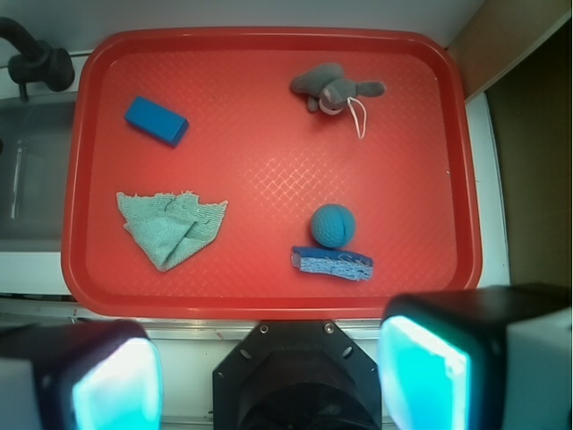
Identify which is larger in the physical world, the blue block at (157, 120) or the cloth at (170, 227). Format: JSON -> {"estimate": "cloth"}
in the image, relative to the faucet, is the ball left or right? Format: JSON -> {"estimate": "right"}
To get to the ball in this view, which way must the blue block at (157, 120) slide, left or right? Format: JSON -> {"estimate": "right"}
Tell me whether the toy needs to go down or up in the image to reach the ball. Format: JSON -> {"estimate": "down"}
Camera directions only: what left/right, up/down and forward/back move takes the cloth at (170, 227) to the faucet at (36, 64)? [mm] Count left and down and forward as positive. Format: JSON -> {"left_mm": 148, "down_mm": -168, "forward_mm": 3}
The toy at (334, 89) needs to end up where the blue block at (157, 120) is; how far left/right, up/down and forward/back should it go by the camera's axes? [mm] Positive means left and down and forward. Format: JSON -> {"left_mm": 171, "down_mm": 19, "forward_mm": 26}
